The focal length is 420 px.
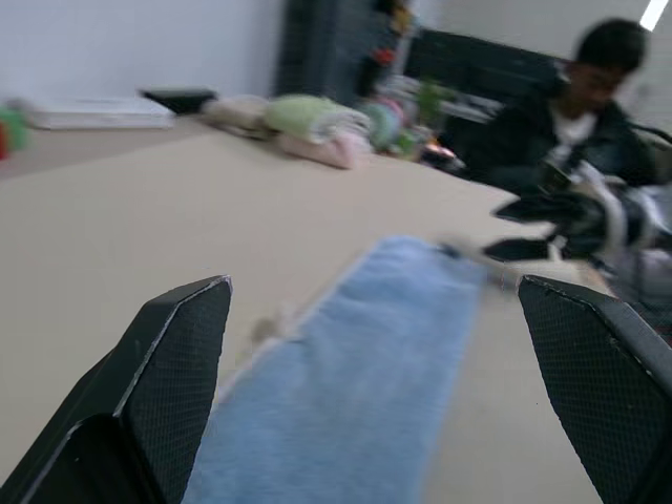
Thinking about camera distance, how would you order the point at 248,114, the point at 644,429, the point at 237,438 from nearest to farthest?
the point at 644,429, the point at 237,438, the point at 248,114

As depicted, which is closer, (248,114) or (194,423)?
(194,423)

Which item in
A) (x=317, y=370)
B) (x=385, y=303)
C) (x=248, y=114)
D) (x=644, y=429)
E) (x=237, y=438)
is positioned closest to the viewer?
(x=644, y=429)

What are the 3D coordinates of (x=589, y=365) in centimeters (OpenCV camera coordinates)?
(4.6, 2.0, 7.3)

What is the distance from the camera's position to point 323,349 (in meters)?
0.258

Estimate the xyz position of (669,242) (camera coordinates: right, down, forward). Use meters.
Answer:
(0.322, -0.011, 0.393)

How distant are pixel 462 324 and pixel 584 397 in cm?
26.6

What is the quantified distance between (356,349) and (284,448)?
0.092 m

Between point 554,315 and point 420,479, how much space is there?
14.9 centimetres

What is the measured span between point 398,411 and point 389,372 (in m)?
0.030

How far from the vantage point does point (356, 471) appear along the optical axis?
18.6cm

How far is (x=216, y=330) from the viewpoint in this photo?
94mm

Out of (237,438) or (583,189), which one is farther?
(583,189)

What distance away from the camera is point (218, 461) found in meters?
0.174

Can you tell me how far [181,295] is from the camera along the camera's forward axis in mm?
81

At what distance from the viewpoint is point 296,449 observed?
0.188m

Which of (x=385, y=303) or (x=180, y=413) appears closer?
(x=180, y=413)

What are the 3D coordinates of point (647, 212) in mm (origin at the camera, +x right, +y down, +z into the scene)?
(296, -39, 387)

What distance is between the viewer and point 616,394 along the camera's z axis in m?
0.066

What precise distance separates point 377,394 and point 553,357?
0.159 m

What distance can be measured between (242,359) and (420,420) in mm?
108

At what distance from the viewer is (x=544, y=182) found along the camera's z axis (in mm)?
427

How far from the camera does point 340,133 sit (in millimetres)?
669
